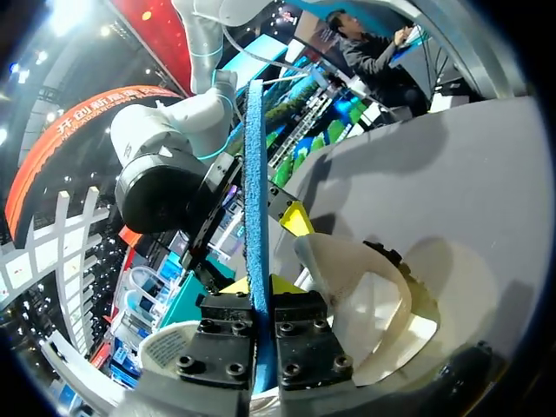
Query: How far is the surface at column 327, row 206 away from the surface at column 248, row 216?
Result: 12.9 in
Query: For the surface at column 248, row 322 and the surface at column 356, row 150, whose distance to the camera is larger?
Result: The surface at column 356, row 150
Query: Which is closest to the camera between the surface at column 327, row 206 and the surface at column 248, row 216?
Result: The surface at column 248, row 216
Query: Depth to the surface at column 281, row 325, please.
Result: 2.6 in
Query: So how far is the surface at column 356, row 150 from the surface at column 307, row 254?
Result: 15.7 in
